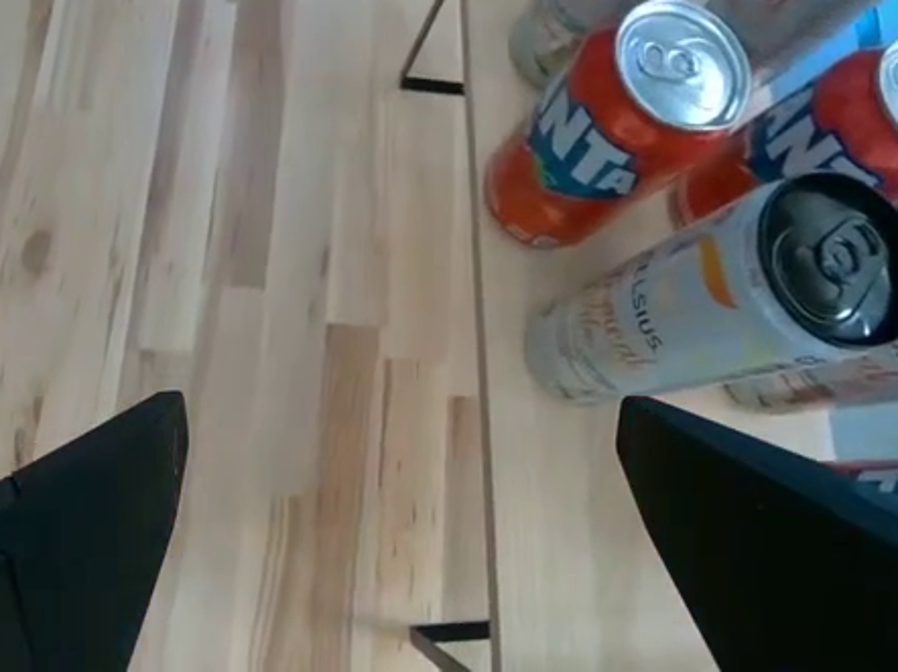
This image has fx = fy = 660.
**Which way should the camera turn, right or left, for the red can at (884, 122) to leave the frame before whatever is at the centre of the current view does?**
Left.

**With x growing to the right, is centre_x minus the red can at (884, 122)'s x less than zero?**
Yes.

